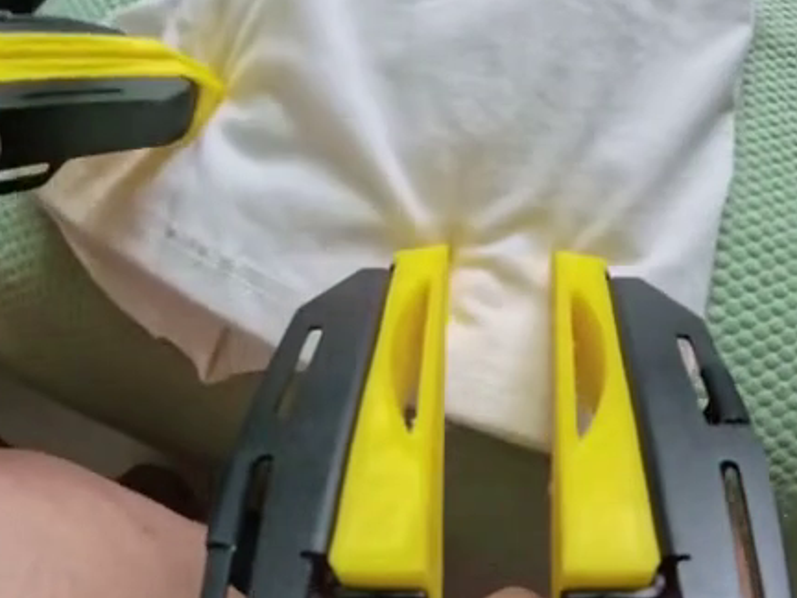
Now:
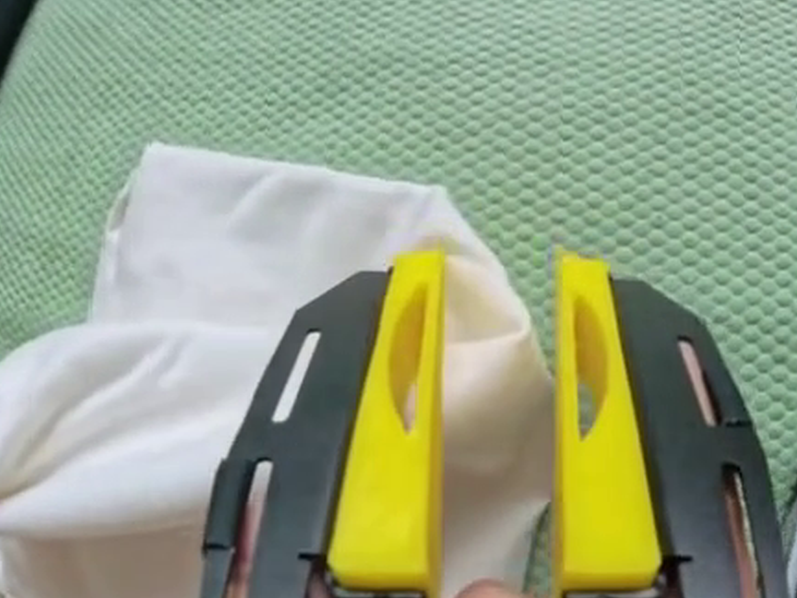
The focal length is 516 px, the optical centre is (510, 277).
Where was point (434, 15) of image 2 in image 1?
out of view
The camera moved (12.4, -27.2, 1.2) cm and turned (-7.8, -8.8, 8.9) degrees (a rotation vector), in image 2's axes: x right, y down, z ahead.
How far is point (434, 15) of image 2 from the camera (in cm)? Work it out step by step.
Match in image 1: out of view, so can't triangulate
Depth ≈ 25.2 cm
